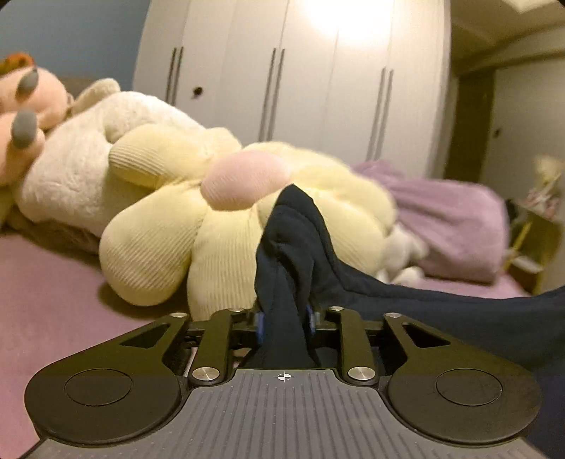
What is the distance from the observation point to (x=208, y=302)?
0.322 meters

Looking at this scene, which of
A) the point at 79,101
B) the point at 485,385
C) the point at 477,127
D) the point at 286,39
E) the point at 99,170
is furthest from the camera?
the point at 477,127

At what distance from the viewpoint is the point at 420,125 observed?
1.666 metres

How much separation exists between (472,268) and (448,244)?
10.2 centimetres

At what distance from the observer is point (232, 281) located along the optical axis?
0.323 metres

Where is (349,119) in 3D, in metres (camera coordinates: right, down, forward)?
(0.457, -0.822, 1.710)

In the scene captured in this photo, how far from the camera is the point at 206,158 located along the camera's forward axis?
422 mm

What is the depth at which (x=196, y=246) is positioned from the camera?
348 millimetres

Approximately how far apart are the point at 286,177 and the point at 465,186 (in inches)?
23.34

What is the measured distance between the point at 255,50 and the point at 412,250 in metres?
1.770

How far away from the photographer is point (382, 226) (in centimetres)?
38.0

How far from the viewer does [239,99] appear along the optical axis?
1697 mm

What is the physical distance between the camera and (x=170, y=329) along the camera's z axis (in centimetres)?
8.2

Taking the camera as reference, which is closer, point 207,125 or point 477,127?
point 207,125

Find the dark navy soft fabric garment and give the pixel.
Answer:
(293, 254)

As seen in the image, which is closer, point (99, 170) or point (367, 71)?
point (99, 170)

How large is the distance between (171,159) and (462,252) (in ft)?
2.216

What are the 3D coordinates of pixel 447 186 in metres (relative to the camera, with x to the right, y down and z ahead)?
(0.472, -0.143, 0.655)
